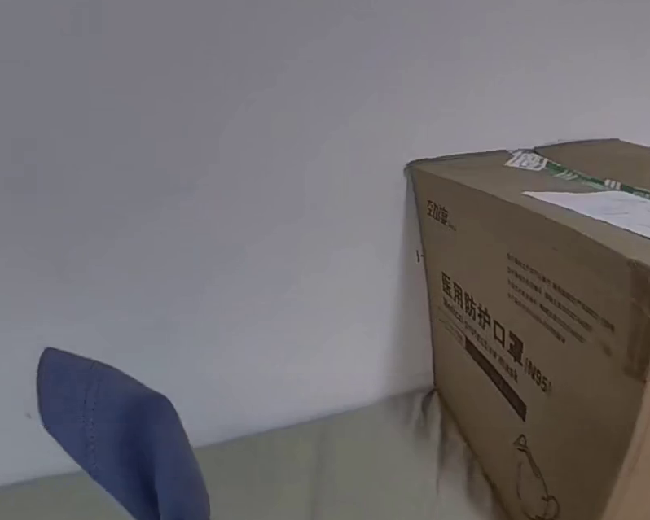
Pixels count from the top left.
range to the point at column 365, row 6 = 80 centimetres
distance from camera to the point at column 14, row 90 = 69 centimetres
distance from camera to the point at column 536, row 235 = 54 centimetres
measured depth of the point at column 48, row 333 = 83 centimetres
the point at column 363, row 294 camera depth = 95 centimetres
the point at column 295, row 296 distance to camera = 92 centimetres
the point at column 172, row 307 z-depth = 87 centimetres
